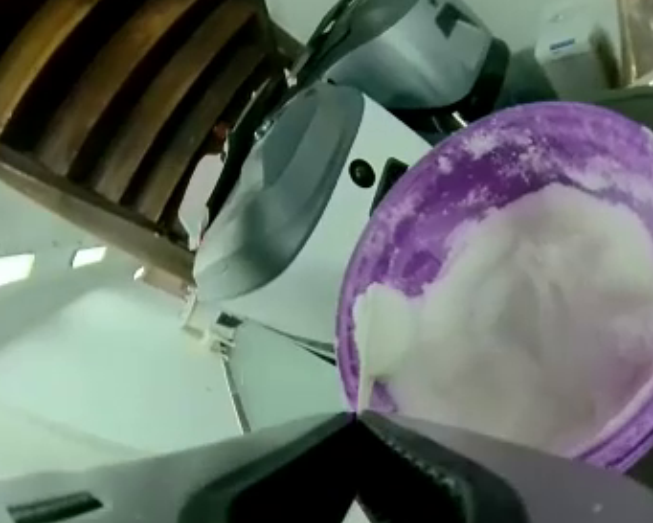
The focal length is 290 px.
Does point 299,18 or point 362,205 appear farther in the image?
point 299,18

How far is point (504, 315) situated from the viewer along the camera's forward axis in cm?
14.3

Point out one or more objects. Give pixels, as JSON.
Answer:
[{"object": "white scoop", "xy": [389, 332]}]

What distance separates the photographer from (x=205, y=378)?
2.827 metres

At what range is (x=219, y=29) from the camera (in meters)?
1.127

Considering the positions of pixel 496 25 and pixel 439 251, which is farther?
pixel 496 25

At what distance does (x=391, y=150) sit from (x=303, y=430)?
0.515m

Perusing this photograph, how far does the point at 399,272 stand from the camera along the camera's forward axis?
0.189 metres

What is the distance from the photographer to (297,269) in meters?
0.431

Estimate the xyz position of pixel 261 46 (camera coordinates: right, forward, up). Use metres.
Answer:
(-0.391, 1.416, 1.209)

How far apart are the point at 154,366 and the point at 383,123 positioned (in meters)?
3.091

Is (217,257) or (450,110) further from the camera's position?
(450,110)

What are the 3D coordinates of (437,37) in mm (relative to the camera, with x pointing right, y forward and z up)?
(299, 660, 641)

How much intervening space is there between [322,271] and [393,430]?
359mm

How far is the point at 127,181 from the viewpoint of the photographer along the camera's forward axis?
1.084 meters

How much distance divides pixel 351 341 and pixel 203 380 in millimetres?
3178

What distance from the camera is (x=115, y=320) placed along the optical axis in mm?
2703

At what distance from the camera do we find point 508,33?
71.9 centimetres
